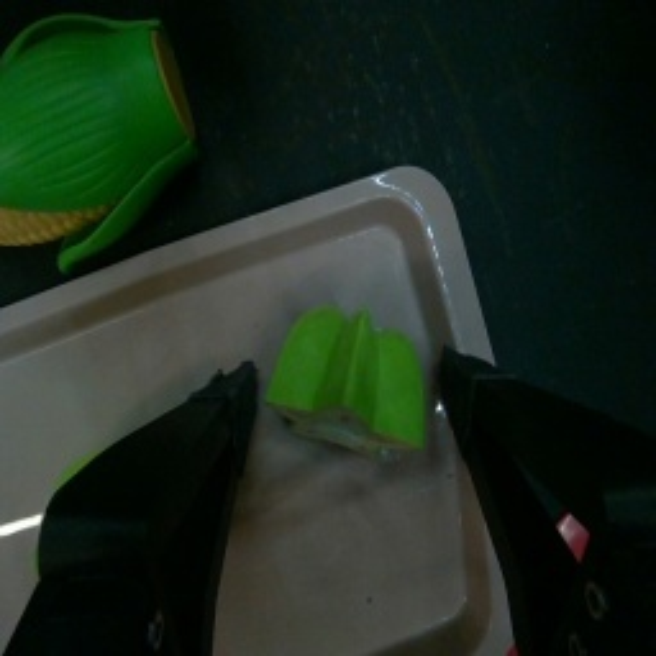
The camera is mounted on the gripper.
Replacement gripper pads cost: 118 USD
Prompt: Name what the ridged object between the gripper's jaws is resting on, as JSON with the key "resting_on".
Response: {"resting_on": "tray"}

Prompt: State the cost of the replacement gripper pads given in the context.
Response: 118 USD

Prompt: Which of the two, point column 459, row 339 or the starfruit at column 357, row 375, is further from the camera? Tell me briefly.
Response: Point column 459, row 339 is more distant.

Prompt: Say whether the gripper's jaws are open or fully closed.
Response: The gripper's jaws are open.

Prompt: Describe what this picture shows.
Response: A black gripper reaches around a bright green ridged piece on a pale tray, with a toy corn cob in a green husk lying on the dark surface beside it.

